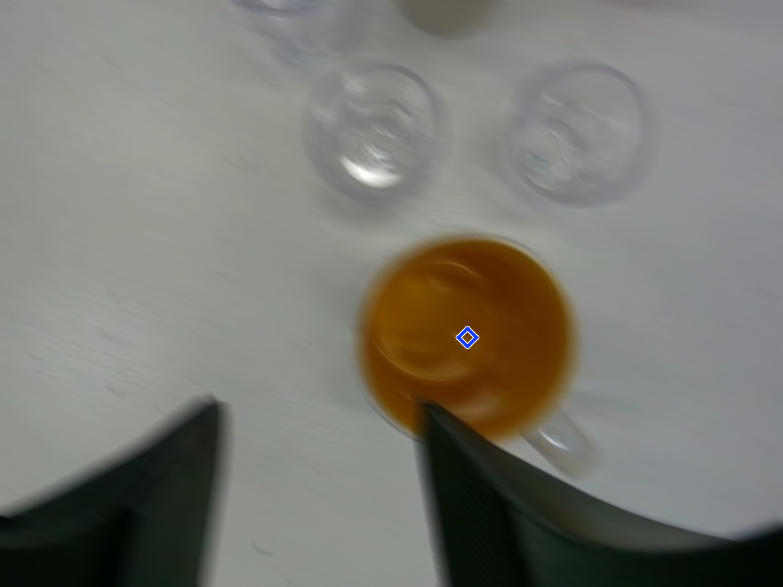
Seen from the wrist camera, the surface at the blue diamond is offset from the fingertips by 0.083 m right.
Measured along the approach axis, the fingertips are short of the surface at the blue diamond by 0.125 m.
